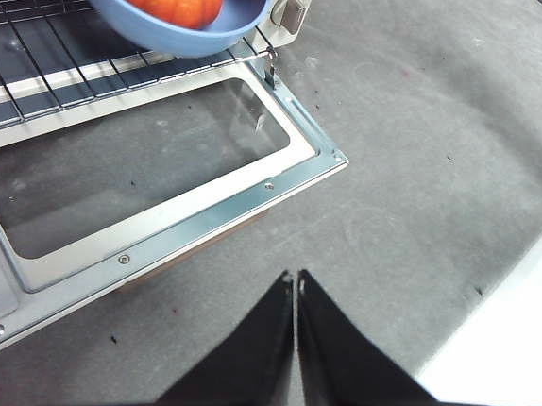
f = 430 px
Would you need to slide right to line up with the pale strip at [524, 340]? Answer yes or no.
Yes
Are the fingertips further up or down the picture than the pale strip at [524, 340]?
Up
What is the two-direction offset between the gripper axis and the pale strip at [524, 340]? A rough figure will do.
21 cm to the right, 21 cm down
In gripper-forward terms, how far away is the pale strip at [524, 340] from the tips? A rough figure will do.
22 cm
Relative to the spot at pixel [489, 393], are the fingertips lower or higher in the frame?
Higher
